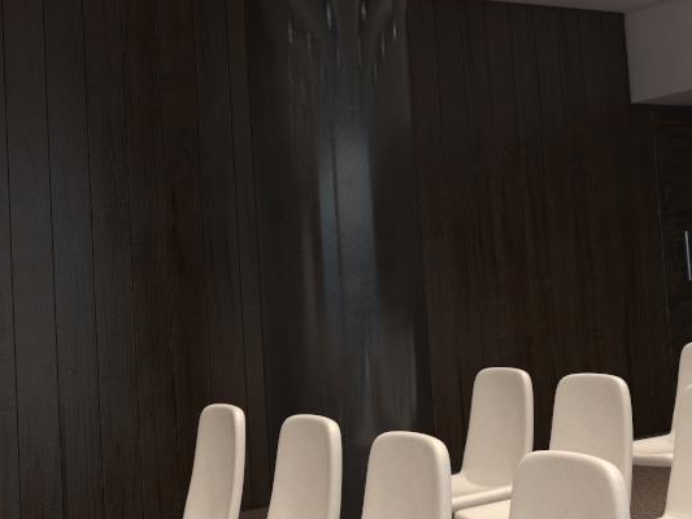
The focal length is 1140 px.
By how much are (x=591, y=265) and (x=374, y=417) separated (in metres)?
3.42

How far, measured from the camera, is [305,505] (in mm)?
3504

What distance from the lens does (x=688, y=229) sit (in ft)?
28.3

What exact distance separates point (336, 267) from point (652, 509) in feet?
7.16

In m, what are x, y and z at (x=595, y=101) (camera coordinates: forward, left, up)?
(8.19, -1.83, 1.16)

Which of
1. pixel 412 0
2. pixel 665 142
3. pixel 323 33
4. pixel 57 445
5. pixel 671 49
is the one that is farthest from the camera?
pixel 665 142

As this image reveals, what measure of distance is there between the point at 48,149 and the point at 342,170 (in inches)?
76.9

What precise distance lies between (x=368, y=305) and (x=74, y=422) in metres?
2.01

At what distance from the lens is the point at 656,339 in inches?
330

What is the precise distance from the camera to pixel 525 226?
308 inches

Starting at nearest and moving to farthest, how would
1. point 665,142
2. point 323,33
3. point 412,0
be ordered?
point 323,33, point 412,0, point 665,142

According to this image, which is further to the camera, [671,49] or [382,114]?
[671,49]

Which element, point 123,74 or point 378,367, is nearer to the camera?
point 378,367

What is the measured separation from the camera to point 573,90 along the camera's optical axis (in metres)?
8.10

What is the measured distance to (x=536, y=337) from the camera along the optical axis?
7.82 m

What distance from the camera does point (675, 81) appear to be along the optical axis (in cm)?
795

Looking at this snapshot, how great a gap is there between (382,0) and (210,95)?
5.79 ft

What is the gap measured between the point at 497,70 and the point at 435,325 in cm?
183

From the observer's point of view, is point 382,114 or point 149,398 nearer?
point 382,114

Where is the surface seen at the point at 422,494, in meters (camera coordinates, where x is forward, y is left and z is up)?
(2.91, -0.20, -0.59)

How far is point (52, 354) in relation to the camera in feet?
20.5

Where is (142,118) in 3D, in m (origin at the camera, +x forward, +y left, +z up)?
(6.54, 1.15, 0.80)

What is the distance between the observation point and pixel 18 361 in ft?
20.2
